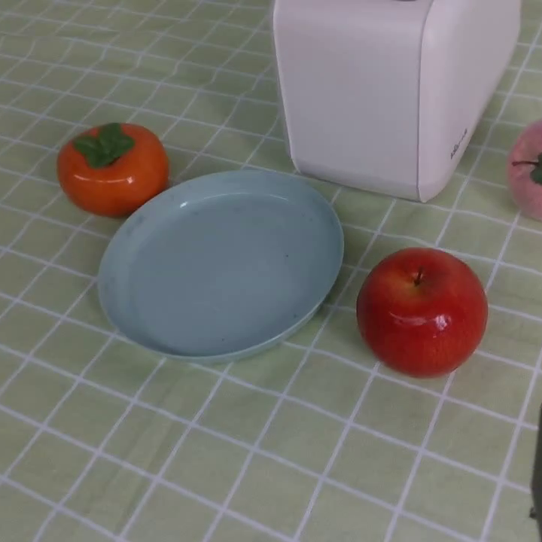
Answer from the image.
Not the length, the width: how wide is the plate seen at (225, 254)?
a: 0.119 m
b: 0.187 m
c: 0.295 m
b

